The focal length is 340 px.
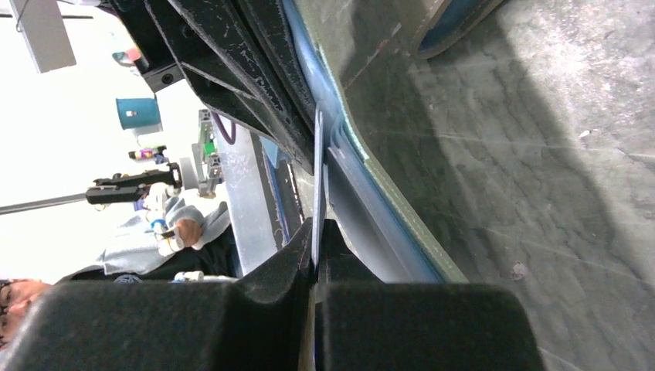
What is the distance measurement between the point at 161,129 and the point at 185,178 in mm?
1763

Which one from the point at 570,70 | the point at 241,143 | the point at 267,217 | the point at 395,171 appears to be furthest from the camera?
the point at 241,143

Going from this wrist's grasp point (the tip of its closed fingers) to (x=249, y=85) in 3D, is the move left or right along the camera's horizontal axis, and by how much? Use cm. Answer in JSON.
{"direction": "left", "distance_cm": 2.7}

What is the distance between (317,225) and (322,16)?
0.168m

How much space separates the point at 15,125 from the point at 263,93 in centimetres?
321.8

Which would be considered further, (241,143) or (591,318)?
(241,143)

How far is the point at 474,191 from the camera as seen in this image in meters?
0.136

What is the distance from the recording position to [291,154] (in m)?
0.150

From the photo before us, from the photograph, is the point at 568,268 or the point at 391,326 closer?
the point at 391,326

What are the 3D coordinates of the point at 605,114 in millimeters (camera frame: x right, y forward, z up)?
(74, 91, 19)

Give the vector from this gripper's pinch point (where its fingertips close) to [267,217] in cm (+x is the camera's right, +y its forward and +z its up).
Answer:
(-8.4, 30.7, -2.7)

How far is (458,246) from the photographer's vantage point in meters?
0.150

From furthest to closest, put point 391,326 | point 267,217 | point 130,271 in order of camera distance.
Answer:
point 130,271
point 267,217
point 391,326

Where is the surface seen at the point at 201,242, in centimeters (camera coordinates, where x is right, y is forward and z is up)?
(-44.2, 111.6, -19.5)

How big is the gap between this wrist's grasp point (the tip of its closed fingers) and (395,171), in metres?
0.058

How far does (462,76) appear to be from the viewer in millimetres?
131

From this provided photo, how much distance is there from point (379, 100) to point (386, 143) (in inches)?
0.93

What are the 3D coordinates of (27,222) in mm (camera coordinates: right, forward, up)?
(-2192, 2374, -279)

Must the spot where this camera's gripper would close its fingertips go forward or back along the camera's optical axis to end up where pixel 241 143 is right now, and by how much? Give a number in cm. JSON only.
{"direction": "forward", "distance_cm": 38.3}

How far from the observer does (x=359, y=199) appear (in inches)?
5.05

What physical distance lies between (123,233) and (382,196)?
1.316 meters

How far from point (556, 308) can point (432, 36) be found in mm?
106

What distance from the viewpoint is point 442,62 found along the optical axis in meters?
0.139

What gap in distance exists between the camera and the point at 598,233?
9.8 cm

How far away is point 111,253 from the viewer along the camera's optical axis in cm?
112.3

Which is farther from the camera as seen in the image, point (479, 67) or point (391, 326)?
point (479, 67)

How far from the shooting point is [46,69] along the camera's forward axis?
2.804 feet
